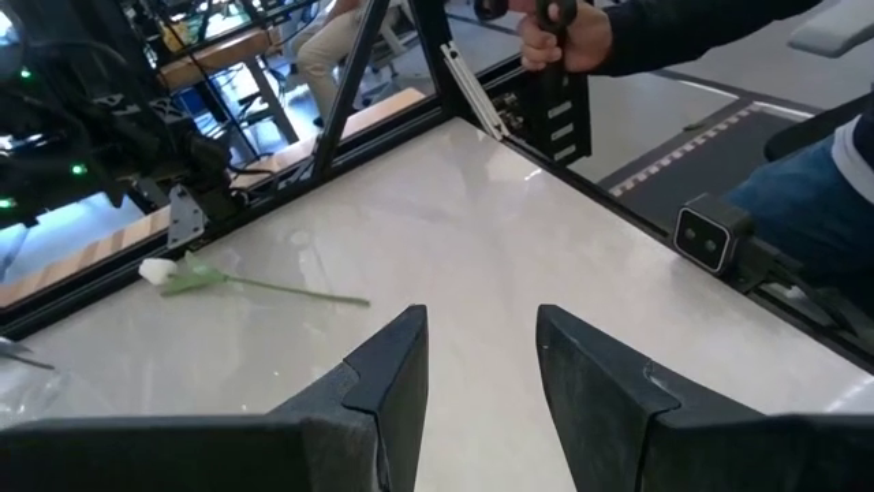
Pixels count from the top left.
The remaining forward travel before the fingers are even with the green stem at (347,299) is 0.311 m.
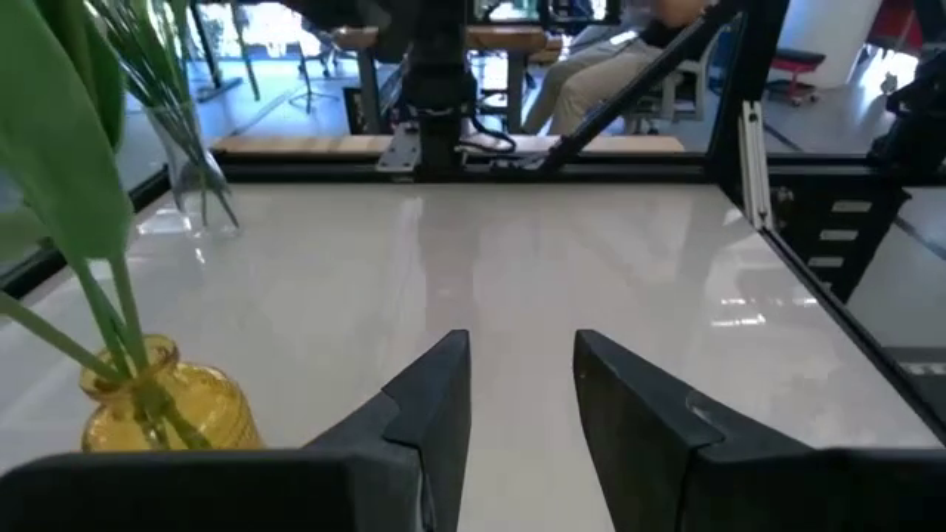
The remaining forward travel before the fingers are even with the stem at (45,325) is 0.050 m.
